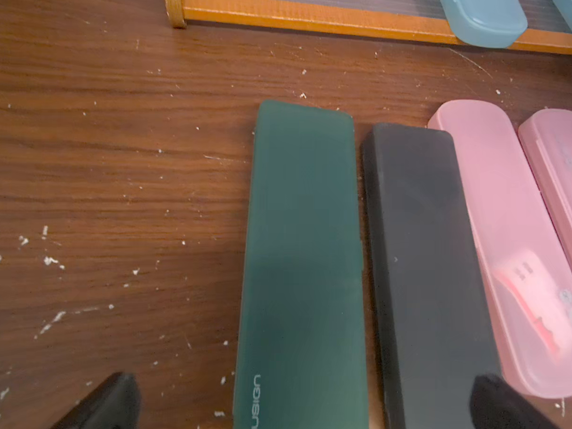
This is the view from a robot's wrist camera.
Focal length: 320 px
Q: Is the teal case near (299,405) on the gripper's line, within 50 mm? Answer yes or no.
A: no
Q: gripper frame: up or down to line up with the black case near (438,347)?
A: down
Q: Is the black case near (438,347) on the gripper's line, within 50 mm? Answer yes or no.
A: no
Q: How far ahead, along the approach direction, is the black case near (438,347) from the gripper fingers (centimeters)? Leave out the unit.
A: 6.8
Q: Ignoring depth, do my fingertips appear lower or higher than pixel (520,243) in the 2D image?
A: lower
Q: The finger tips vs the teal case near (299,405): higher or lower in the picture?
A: higher
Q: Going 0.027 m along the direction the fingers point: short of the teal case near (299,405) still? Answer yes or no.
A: yes
